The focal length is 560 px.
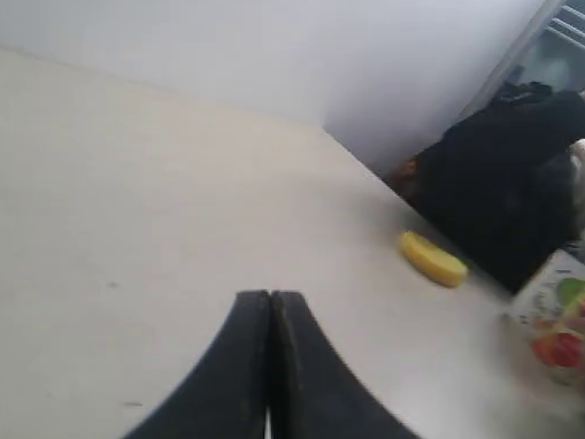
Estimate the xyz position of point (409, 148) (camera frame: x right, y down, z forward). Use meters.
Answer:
(0.312, -0.189, 1.512)

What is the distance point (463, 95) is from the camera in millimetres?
1499

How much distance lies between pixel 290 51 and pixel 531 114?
407mm

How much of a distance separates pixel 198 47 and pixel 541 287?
0.601m

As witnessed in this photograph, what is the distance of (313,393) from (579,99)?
892 mm

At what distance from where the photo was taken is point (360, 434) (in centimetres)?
7.1

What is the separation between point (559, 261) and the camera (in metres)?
0.788

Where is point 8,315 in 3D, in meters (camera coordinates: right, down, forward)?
(-0.184, 0.062, 0.368)

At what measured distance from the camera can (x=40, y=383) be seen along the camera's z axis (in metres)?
0.343

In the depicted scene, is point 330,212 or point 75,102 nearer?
point 75,102

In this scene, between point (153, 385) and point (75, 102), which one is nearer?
point (153, 385)

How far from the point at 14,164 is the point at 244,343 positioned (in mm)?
473

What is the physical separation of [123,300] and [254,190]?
32.9 cm

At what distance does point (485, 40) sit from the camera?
137.4 cm

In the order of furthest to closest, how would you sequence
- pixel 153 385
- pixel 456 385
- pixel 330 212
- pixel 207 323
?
1. pixel 330 212
2. pixel 456 385
3. pixel 207 323
4. pixel 153 385

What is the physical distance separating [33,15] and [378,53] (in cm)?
69.6

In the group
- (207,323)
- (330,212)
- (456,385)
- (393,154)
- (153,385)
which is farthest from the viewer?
(393,154)

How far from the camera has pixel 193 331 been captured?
45.4 cm

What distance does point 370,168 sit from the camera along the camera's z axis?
1.437 metres

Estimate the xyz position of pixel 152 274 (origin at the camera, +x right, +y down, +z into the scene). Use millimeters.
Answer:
(-120, 46, 482)

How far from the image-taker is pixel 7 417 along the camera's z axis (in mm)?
316

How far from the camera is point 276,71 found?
995mm
